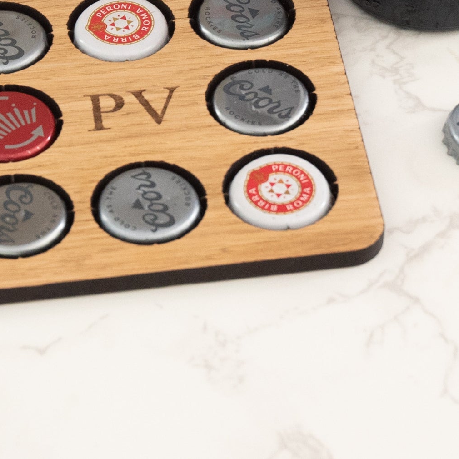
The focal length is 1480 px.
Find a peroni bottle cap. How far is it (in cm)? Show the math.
Pixel: (280, 193)
Opposite edges: (228, 192), (331, 193)
Apparent size = √((331 − 228)² + (193 − 192)²) = 103 px
Actual size ≈ 2.9 cm
Depth = focal length × actual size / apparent size = 1480 × 2.9 / 103 = 41.7 cm
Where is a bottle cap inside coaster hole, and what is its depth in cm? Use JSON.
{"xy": [17, 219], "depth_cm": 42.1}
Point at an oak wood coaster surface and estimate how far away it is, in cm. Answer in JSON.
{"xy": [136, 137], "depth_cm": 43.8}
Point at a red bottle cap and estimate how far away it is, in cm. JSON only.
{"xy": [6, 127], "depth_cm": 44.2}
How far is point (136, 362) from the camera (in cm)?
40.5
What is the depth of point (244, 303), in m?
0.414
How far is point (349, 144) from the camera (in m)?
0.434
